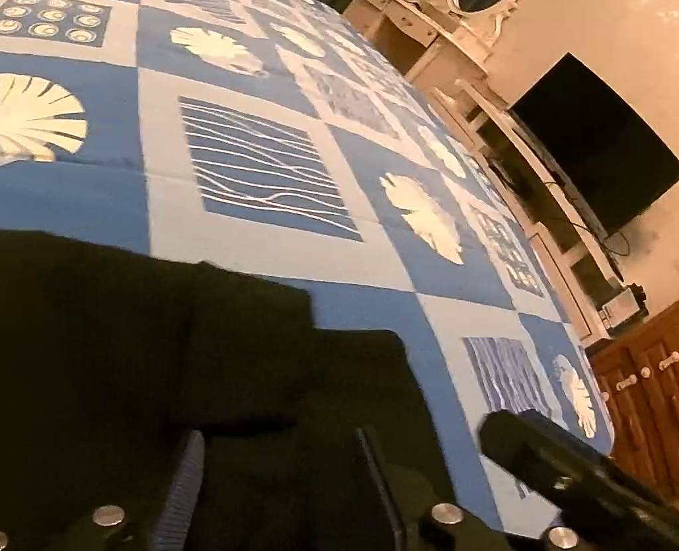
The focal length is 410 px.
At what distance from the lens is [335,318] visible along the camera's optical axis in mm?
274

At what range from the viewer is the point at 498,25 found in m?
2.15

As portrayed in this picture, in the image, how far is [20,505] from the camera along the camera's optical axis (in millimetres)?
88

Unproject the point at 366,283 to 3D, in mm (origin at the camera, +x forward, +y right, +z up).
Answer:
(321, 21, -6)

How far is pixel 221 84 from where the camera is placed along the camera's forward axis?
1.293ft

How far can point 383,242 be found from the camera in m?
0.38

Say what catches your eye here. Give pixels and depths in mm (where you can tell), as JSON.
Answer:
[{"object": "wooden dresser", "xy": [673, 381]}, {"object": "blue patterned bedspread", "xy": [209, 92], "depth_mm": 370}, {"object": "dark screen", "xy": [599, 144], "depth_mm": 1476}]

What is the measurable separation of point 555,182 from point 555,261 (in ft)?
1.24

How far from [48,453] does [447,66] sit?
2.52 m

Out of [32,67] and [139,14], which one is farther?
[139,14]

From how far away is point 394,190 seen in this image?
1.552 ft

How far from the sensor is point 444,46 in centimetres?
203.9

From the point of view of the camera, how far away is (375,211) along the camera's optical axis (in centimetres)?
40.8

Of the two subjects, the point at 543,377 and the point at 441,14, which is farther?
the point at 441,14

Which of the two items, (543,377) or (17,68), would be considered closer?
(17,68)

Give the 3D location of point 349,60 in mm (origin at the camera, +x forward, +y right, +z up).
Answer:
(845, 40, 499)

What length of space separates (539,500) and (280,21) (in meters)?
0.94

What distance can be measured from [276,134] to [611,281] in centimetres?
152.2
